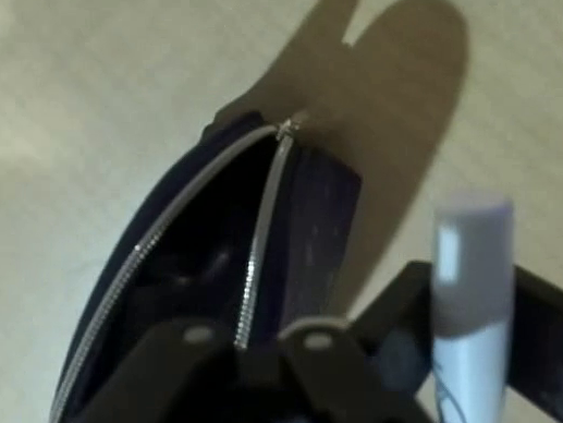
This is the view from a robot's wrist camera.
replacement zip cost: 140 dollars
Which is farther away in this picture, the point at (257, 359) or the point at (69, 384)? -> point at (69, 384)
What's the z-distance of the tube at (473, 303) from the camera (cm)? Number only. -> 15.2
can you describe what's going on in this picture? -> a dark zip-up pouch sits on a pale surface, with a shadow falling behind it. black gripper parts show along the bottom, and a whitish cylinder with a greyish cap stands upright on the right.
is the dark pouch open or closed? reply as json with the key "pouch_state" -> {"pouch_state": "open"}
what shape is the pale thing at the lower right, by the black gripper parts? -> an upright cylinder
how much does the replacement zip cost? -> 140 dollars
